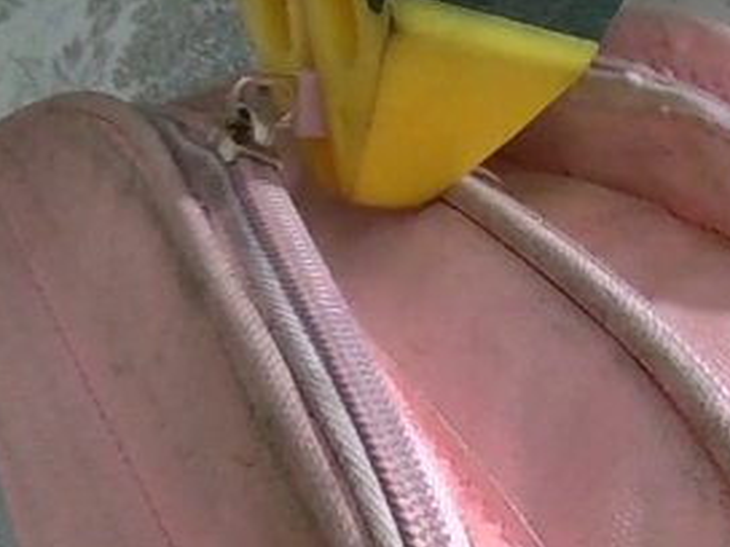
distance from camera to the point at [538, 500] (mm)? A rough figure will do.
117 millimetres.

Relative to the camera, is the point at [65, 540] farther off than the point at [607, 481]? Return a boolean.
True

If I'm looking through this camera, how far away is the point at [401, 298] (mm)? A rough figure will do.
150 millimetres.

